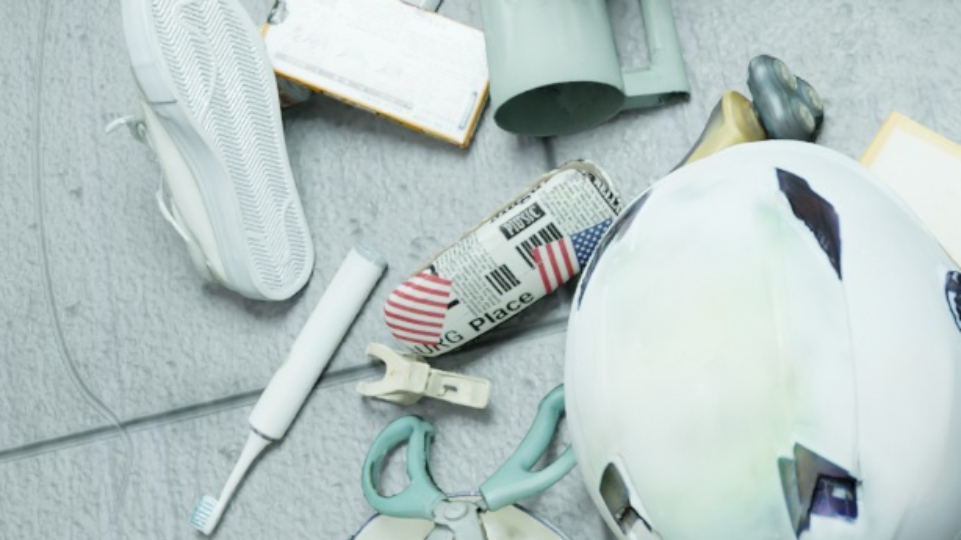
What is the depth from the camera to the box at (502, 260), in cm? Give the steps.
Edge pixels: (401, 344), (614, 186)
Real size across the view ≈ 16.3 cm
Size in the image = √((614 - 401)² + (344 - 186)²) = 265 px
Focal length ≈ 1440 px
Depth = focal length × real size / size in the image = 1440 × 16.3 / 265 = 88.6 cm
